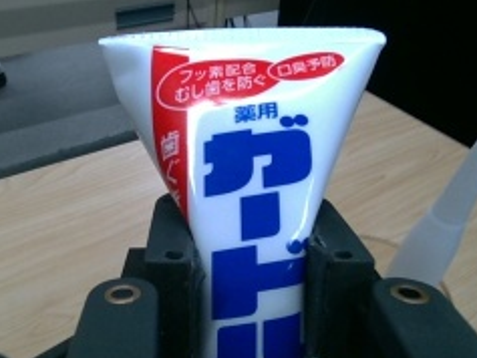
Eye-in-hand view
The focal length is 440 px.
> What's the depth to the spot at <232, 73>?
Looks like 8.1 cm.
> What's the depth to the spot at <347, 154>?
Looks like 51.4 cm.
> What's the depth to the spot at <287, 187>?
Looks like 8.5 cm.
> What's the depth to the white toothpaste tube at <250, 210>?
Looks like 8.4 cm.
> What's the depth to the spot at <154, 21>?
Looks like 140.7 cm.
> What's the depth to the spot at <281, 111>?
Looks like 8.3 cm.
